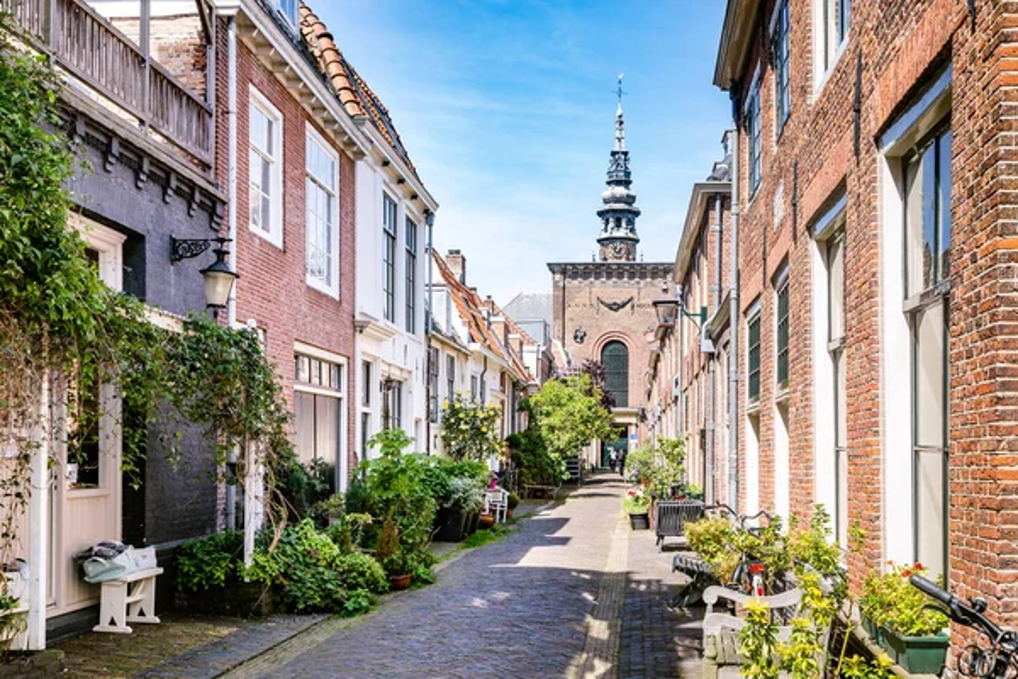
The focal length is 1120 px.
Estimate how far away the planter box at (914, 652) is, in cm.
511.7
